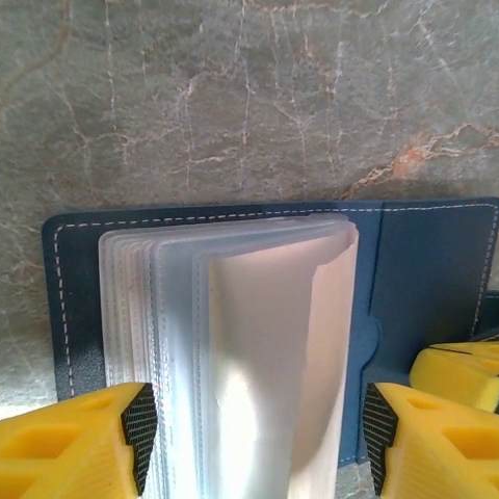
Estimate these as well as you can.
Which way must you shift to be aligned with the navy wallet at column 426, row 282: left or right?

Right

